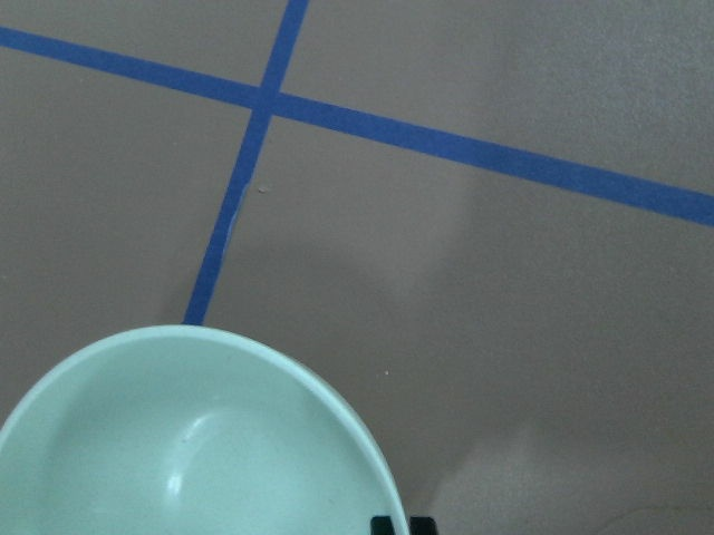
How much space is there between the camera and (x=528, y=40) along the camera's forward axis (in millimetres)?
194

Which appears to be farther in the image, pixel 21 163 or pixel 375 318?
pixel 21 163

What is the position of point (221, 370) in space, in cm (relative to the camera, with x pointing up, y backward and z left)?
(-3.8, -18.5, 4.9)

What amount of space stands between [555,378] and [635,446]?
33 mm

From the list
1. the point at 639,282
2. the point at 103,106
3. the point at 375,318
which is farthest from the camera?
the point at 103,106

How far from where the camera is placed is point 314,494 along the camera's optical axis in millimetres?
189

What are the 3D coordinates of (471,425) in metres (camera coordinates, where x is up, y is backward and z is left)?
(-0.059, -0.189, -0.042)

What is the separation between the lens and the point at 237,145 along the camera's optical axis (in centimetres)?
22.7

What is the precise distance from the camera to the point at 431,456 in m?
0.192

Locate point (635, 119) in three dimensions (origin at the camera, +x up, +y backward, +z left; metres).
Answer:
(0.052, -0.181, -0.098)

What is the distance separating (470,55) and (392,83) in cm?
3.2

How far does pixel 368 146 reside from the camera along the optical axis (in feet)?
0.686

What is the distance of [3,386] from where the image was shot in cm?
25.4

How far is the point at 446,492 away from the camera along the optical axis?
0.189 metres

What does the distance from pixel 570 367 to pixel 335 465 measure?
3.57 inches

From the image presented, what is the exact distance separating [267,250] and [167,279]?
0.050 meters

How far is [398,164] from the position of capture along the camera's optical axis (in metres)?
0.205

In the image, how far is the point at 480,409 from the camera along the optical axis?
18.8 centimetres

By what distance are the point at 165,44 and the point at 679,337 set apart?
0.810 feet

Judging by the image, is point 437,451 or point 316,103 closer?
point 437,451

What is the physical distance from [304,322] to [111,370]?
73mm

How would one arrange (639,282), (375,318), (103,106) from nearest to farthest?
(639,282) → (375,318) → (103,106)
